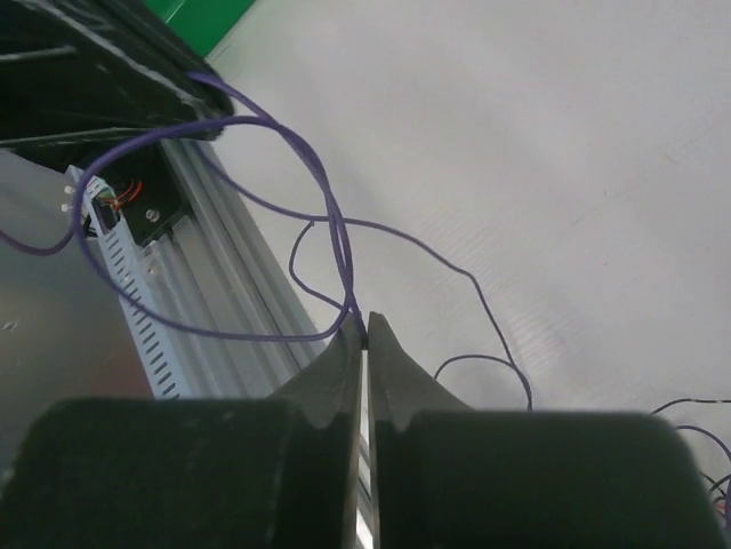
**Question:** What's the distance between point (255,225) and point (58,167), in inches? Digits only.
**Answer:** 7.1

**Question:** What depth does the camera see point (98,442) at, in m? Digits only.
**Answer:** 0.032

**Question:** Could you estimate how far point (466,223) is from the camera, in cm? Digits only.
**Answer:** 33.0

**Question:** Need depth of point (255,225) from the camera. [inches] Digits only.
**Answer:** 16.0

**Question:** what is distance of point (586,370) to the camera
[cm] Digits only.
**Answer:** 27.8

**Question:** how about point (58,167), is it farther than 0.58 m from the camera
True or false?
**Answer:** False.

